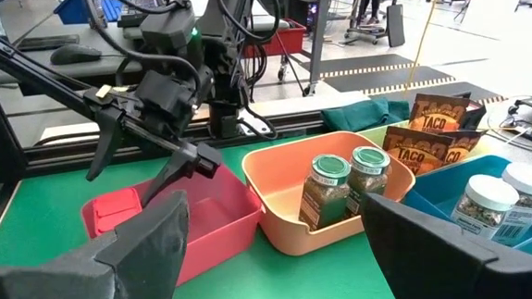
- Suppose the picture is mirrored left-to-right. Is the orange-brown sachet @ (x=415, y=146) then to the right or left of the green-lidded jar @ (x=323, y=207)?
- Left
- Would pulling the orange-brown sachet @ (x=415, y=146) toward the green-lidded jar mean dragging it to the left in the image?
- Yes
